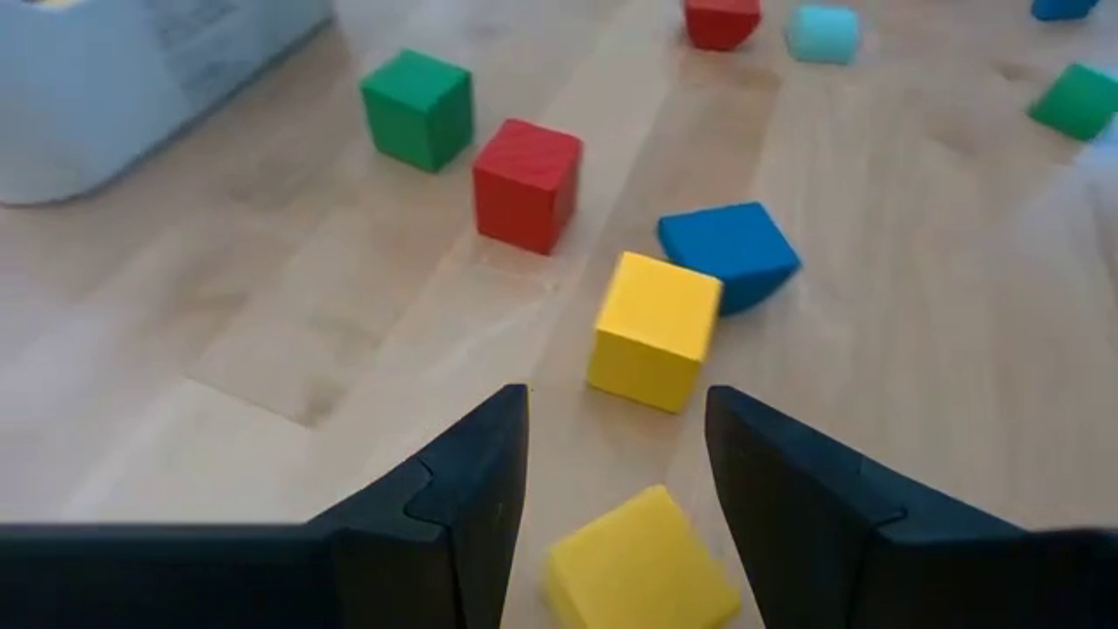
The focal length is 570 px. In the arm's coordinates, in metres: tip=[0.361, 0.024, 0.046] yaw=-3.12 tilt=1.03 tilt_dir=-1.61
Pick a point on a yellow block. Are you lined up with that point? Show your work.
Yellow block: at (634, 577)
Going straight down, the gripper lands at: (583, 514)
Error right in the image ≈ 0.007 m
Error up in the image ≈ -0.023 m
Image right, in the arm's axes = (cos(yaw), sin(yaw)) = (cos(-3.12), sin(-3.12)) = (-1.000, -0.022)
Image up, in the arm's axes = (-sin(yaw), cos(yaw)) = (0.022, -1.000)
Move = error right × image right + error up × image up = 0.007 × (-1.000, -0.022) + (-0.023) × (0.022, -1.000) = (-0.008, 0.023) m
Target = tip + move = (0.361, 0.024) + (-0.008, 0.023) = (0.353, 0.047) m
Length of the move = √((-0.008)² + 0.023²) = 0.024 m
Lined up (within 0.02 m)? 0.024 ≥ 0.02, so no
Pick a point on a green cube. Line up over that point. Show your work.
Green cube: at (416, 89)
Going straight down, the gripper lands at: (583, 514)
Error right in the image ≈ -0.062 m
Error up in the image ≈ 0.140 m
Image right, in the arm's axes = (cos(yaw), sin(yaw)) = (cos(-3.12), sin(-3.12)) = (-1.000, -0.022)
Image up, in the arm's axes = (-sin(yaw), cos(yaw)) = (0.022, -1.000)
Move = error right × image right + error up × image up = -0.062 × (-1.000, -0.022) + 0.140 × (0.022, -1.000) = (0.065, -0.139) m
Target = tip + move = (0.361, 0.024) + (0.065, -0.139) = (0.426, -0.115) m
Length of the move = √(0.065² + (-0.139)²) = 0.153 m
Lined up before the move (within 0.02 m)? 0.153 ≥ 0.02, so no
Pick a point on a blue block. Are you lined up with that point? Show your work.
Blue block: at (724, 241)
Going straight down, the gripper lands at: (583, 514)
Error right in the image ≈ 0.045 m
Error up in the image ≈ 0.080 m
Image right, in the arm's axes = (cos(yaw), sin(yaw)) = (cos(-3.12), sin(-3.12)) = (-1.000, -0.022)
Image up, in the arm's axes = (-sin(yaw), cos(yaw)) = (0.022, -1.000)
Move = error right × image right + error up × image up = 0.045 × (-1.000, -0.022) + 0.080 × (0.022, -1.000) = (-0.043, -0.081) m
Target = tip + move = (0.361, 0.024) + (-0.043, -0.081) = (0.318, -0.057) m
Length of the move = √((-0.043)² + (-0.081)²) = 0.092 m
Lined up (within 0.02 m)? 0.092 ≥ 0.02, so no
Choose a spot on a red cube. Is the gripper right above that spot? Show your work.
Red cube: at (526, 165)
Going straight down, the gripper lands at: (583, 514)
Error right in the image ≈ -0.020 m
Error up in the image ≈ 0.100 m
Image right, in the arm's axes = (cos(yaw), sin(yaw)) = (cos(-3.12), sin(-3.12)) = (-1.000, -0.022)
Image up, in the arm's axes = (-sin(yaw), cos(yaw)) = (0.022, -1.000)
Move = error right × image right + error up × image up = -0.020 × (-1.000, -0.022) + 0.100 × (0.022, -1.000) = (0.022, -0.100) m
Target = tip + move = (0.361, 0.024) + (0.022, -0.100) = (0.383, -0.076) m
Length of the move = √(0.022² + (-0.100)²) = 0.102 m
Lined up (within 0.02 m)? 0.102 ≥ 0.02, so no
